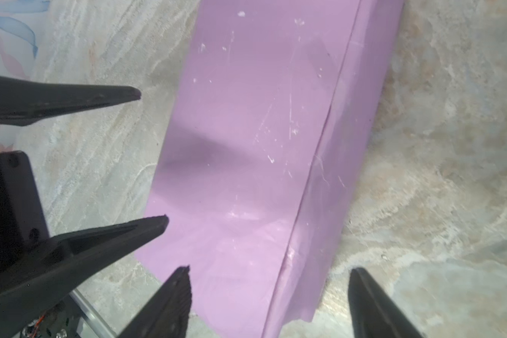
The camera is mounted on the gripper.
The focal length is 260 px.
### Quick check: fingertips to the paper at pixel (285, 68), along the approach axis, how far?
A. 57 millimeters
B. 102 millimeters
B

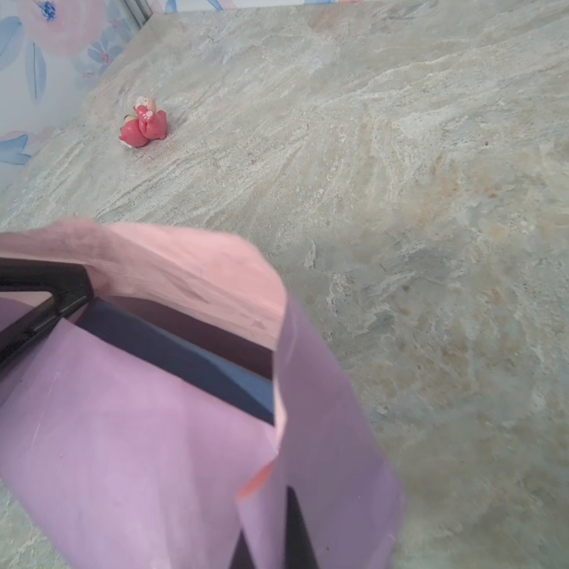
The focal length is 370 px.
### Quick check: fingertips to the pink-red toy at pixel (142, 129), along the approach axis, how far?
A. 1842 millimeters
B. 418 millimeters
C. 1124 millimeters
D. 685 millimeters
B

